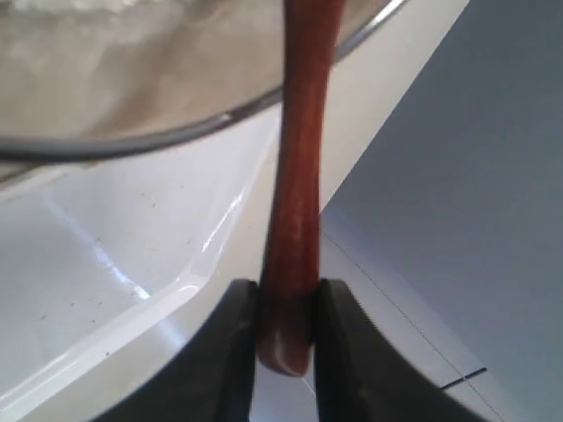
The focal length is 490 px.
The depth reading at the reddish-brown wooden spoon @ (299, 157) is 98 mm.
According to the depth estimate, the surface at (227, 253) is 431 mm from the camera.
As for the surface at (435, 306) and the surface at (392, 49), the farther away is the surface at (435, 306).
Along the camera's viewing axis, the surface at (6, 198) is 167 mm out.
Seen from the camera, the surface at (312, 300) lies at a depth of 114 mm.
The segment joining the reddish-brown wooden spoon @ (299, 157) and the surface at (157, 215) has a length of 175 mm.
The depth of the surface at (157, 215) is 259 mm.
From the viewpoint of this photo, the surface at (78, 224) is 212 mm away.
